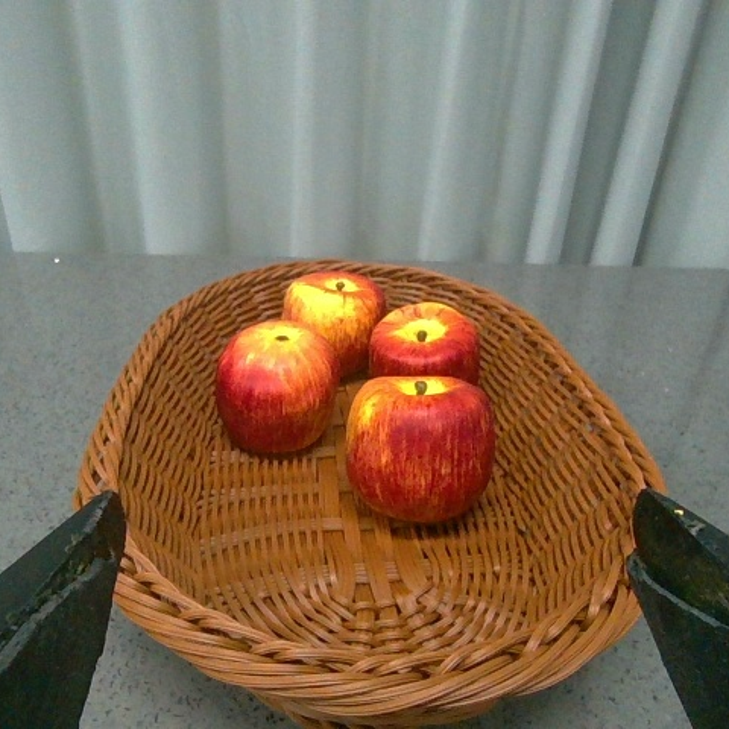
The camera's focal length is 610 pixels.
### from the fingertips, is the apples at <421, 444> under 9.8 centimetres away
True or false?
false

### What's the spacing between the jaw tips and the apple basket at <208, 623> (cm)? Roughly is fine. Number only.
10

